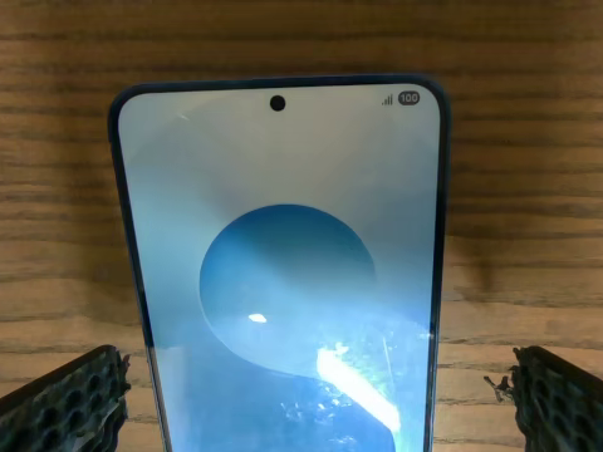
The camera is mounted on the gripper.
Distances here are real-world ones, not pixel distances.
How far is the spot at pixel [305, 72] to the spot at pixel [162, 54]? Reply in plain English.
=> The segment joining the spot at pixel [305, 72] and the spot at pixel [162, 54] has a length of 33mm.
How far is the spot at pixel [337, 266] to the spot at pixel [444, 391]? Reply in plain English.
=> The segment joining the spot at pixel [337, 266] and the spot at pixel [444, 391] has a length of 56mm.
How far is the spot at pixel [285, 147] to the spot at pixel [11, 86]? Reply in plain English.
=> The segment joining the spot at pixel [285, 147] and the spot at pixel [11, 86] has a length of 65mm.
What's the distance to the spot at pixel [310, 298] from the camera position? Reply in plain English.
=> From the lens, the spot at pixel [310, 298] is about 99mm away.
